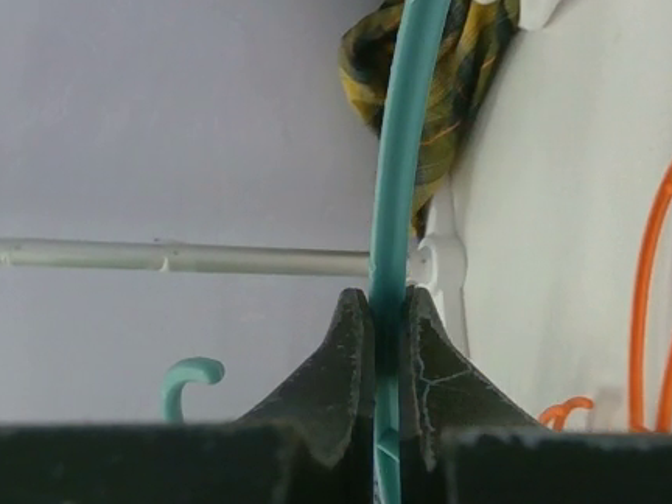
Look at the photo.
Prompt: What's the camera depth reading for point 310,374?
Response: From the lens, point 310,374 is about 9.6 cm away.

Prompt: is point 263,176 nearer to camera compared to point 81,257
Response: No

Prompt: Would point 431,336 be more than 8 cm from the camera in this shot?
Response: Yes

Prompt: Is point 252,78 less than 100 cm out from the lens?
Response: Yes

Prompt: What's the depth to point 53,282?
Response: The depth of point 53,282 is 67.2 cm.

Prompt: Is point 150,296 in excess of 200 cm from the lens?
Response: No

